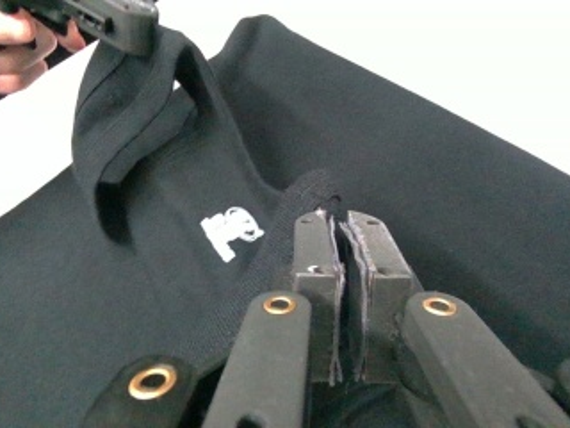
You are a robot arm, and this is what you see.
[request] Which is the far one, the surface at 517,243 or the surface at 332,225?
[reply] The surface at 517,243
[request] What's the depth of the surface at 253,93 in this frame?
[reply] 11 inches
[request] Please determine how far apart the surface at 184,68 and the surface at 538,47 are.
[reply] 8 inches
